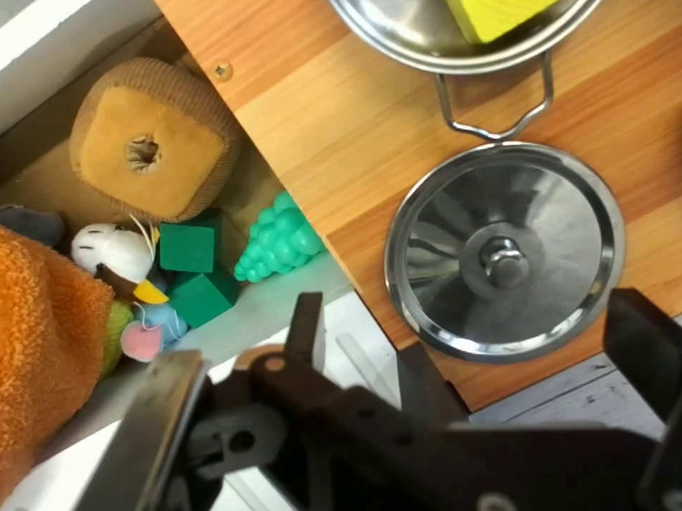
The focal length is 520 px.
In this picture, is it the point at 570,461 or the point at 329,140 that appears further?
the point at 329,140

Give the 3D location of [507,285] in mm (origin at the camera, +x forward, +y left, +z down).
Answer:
(210, -69, 12)

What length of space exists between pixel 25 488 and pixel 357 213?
8.73 inches

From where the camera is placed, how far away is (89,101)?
251 millimetres

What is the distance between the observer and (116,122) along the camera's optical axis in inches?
9.67

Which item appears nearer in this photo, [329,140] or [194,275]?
[329,140]

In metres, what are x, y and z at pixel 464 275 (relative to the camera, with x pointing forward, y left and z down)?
(0.214, -0.052, 0.008)

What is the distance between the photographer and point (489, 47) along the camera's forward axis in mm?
175

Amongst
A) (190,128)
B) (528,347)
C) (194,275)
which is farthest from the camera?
(194,275)

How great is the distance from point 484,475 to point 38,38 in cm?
23.4

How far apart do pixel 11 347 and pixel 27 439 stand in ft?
0.143

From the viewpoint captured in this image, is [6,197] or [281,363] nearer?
[281,363]

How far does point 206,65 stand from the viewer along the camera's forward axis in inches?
7.99

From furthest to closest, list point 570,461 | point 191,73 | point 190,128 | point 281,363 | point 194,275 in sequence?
point 194,275 → point 191,73 → point 190,128 → point 281,363 → point 570,461

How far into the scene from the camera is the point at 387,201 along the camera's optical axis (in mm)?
214

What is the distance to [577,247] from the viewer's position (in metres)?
0.202

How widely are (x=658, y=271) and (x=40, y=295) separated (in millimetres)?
280

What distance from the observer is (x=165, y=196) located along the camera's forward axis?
26.3 cm

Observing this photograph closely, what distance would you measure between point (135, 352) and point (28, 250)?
7.7 cm

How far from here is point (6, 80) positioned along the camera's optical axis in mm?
239

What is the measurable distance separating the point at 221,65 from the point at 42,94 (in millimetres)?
141

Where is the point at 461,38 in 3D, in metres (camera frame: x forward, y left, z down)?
(0.179, -0.042, -0.076)

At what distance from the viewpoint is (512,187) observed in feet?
0.654
